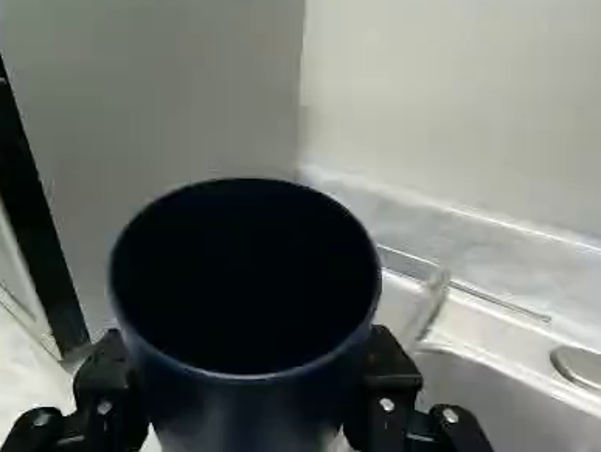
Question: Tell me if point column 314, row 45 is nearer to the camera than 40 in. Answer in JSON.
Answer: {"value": true}

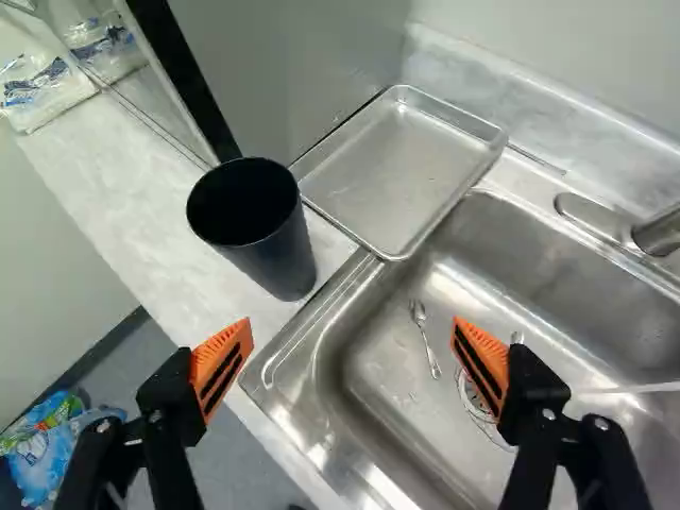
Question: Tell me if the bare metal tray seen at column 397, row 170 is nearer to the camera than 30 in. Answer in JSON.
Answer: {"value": true}

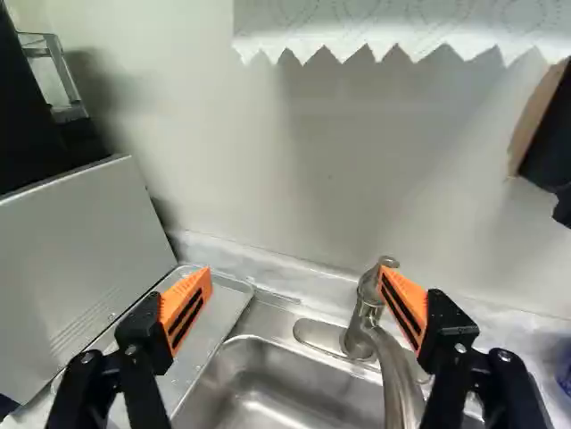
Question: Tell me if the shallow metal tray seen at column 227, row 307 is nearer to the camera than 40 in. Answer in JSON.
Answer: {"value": true}

